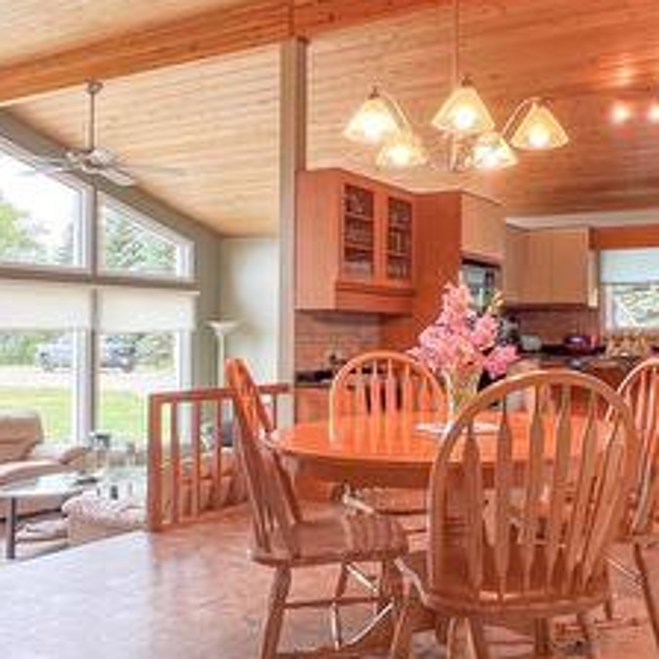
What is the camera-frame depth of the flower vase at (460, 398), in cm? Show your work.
Edge pixels: (444, 372), (446, 427)
True span parallel to the image plane ≈ 17.2 cm
Span in pixels = √((446 − 444)² + (427 − 372)²) = 55 px
Focal length ≈ 770 px
Depth = focal length × true span ÷ span in pixels = 770 × 17.2 ÷ 55 = 240.8 cm
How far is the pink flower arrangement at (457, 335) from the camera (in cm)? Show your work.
Edge pixels: (433, 317), (507, 373)
True span parallel to the image plane ≈ 28.2 cm
Span in pixels = √((507 − 433)² + (373 − 317)²) = 93 px
Depth = focal length × true span ÷ span in pixels = 770 × 28.2 ÷ 93 = 233.5 cm
